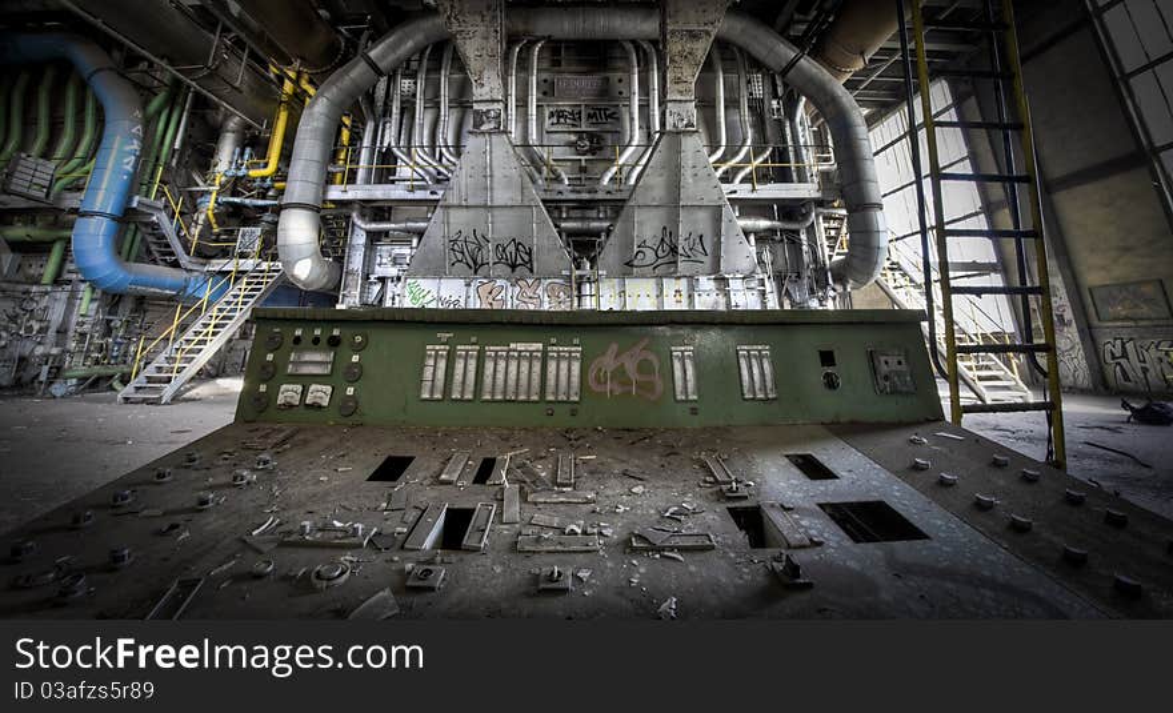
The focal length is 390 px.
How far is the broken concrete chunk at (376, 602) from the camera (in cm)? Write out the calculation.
Edges: (348, 619), (393, 594)
True size ≈ 13.9 cm
Size in pixels = √((393 − 348)² + (619 − 594)²) = 51 px
Distance = focal length × true size ÷ size in pixels = 390 × 13.9 ÷ 51 = 106.3 cm
